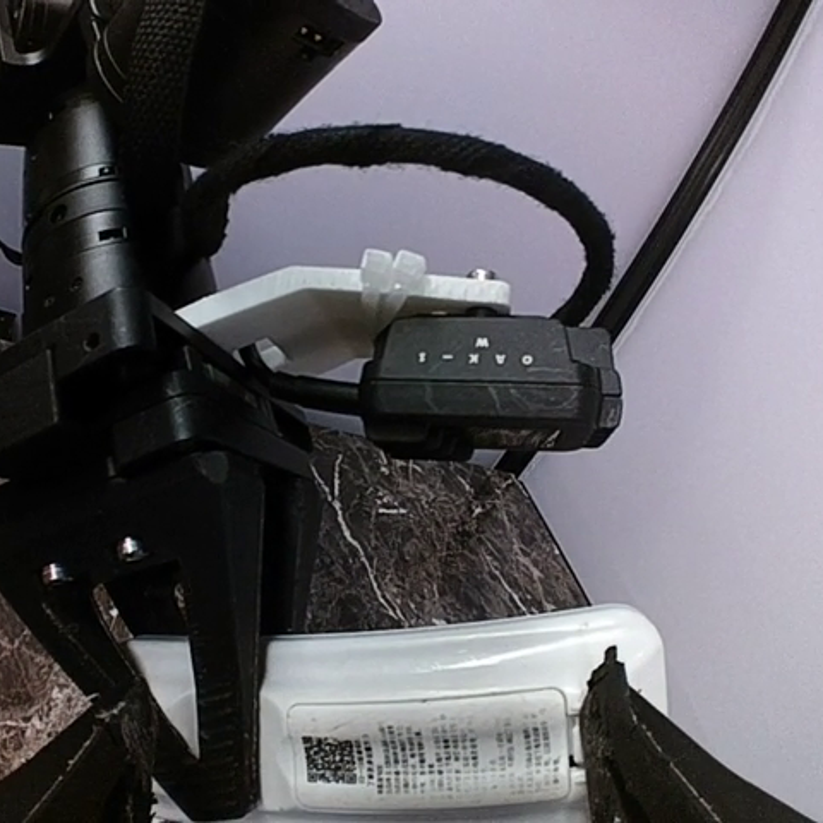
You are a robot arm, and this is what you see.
Input: From the end effector's own viewpoint, up or down to point at the printed label?
Output: down
Input: How far is the printed label laterally from where the fingertips are? Measure in inches. Positive means left.
Output: -0.7
Input: How far away from the viewer does the printed label sit? Measure in inches.
Output: 3.9
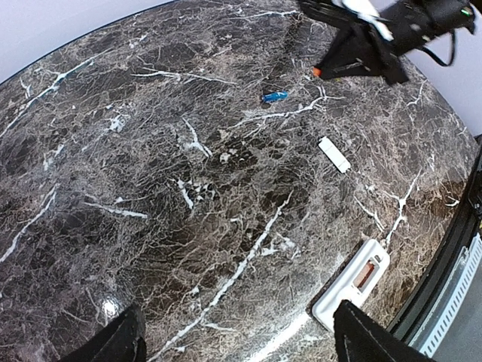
Input: From the end effector's own viewpoint, up or down to point at the blue battery?
Output: up
Input: How far is the blue battery laterally from where the fingertips are? Measure in inches. Positive means left.
Output: -2.4
Input: How far away from the viewer does the blue battery sit? Measure in inches.
Output: 15.0
